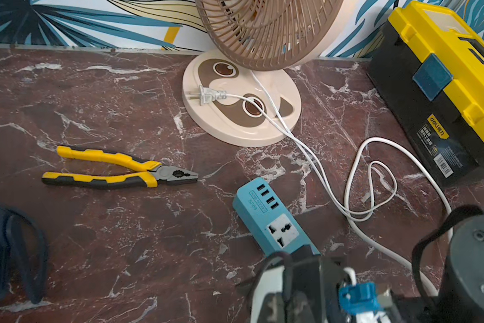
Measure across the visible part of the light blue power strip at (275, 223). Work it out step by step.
Real size: about 5.9 cm
Edges: (254, 239), (290, 212)
Size in the image = sqrt((290 - 254)^2 + (239 - 212)^2) = 45 px
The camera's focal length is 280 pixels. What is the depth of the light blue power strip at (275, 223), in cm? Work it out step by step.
Distance = focal length * real size / size in the image = 280 * 5.9 / 45 = 36.7 cm
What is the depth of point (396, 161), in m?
0.570
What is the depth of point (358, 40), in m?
0.749
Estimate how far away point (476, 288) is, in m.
0.134
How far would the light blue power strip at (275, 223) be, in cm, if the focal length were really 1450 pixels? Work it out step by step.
Distance = focal length * real size / size in the image = 1450 * 5.9 / 45 = 190.1 cm
